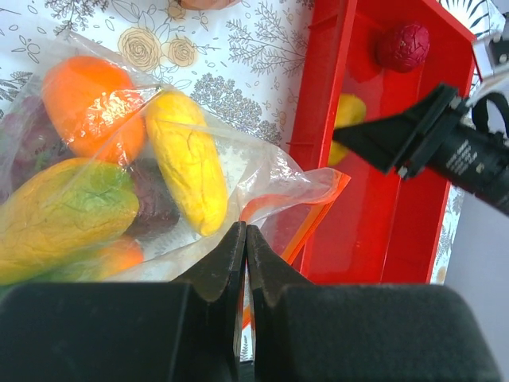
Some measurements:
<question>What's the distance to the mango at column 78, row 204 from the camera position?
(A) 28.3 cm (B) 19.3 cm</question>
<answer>(B)</answer>
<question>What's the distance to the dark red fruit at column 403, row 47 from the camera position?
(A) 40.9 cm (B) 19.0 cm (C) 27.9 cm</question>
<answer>(A)</answer>
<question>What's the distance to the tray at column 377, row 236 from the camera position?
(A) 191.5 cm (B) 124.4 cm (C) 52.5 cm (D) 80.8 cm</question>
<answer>(C)</answer>
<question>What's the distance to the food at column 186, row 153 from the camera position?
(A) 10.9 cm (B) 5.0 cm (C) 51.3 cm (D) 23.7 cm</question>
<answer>(D)</answer>
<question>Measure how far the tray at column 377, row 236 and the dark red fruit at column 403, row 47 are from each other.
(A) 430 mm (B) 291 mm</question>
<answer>(B)</answer>
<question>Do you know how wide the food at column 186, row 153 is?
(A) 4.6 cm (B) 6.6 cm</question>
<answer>(A)</answer>
